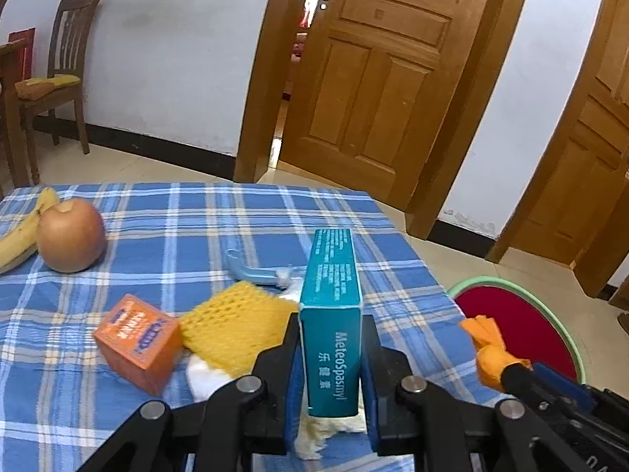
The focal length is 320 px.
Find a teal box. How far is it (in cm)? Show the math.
Location: (332, 313)
Edge pixels: (300, 323), (361, 323)
Span in pixels = 361 - 300 = 61 px
True span ≈ 1.9 cm
Distance = focal length × true span / span in pixels = 320 × 1.9 / 61 = 10.0 cm
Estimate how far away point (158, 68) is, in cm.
120.8
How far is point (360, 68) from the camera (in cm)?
141.7
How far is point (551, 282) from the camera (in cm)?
159.2
